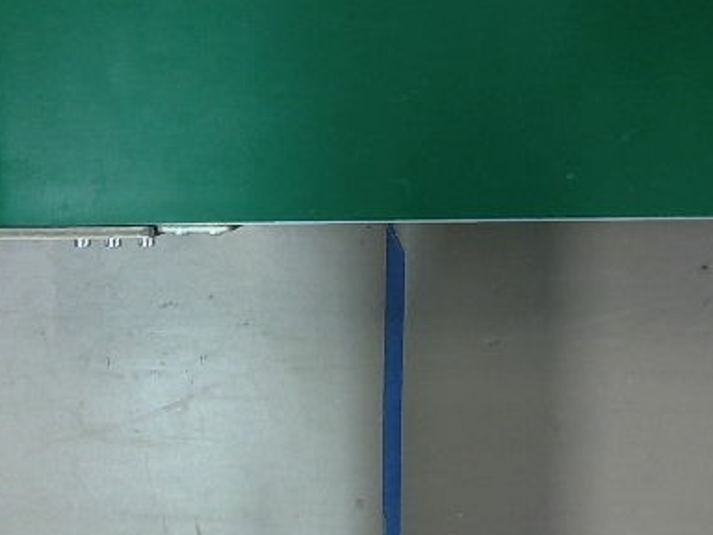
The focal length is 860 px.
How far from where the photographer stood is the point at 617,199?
37.6cm

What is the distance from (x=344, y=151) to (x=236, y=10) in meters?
0.07

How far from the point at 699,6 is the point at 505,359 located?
194 millimetres

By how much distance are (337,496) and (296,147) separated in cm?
20.0

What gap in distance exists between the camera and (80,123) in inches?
14.64

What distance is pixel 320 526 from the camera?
469 mm

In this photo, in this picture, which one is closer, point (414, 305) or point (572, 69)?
point (572, 69)

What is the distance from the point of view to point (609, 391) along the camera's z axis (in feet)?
1.51

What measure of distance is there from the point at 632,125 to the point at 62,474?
1.118 feet

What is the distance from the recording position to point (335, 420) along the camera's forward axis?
1.513ft

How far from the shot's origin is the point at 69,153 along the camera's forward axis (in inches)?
14.69

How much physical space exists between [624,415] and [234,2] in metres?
0.29

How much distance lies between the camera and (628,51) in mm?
370

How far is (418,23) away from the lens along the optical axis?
0.37 meters

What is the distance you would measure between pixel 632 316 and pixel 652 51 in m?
0.15

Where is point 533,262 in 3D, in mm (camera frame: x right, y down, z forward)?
(93, -2, 451)

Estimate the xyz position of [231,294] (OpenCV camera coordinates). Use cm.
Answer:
(-6.6, 1.4, 45.2)

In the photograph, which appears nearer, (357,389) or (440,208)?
(440,208)

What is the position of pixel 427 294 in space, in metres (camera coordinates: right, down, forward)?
(0.038, 0.014, 0.452)

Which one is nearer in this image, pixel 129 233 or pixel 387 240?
pixel 129 233

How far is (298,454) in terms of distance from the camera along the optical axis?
46.4 cm
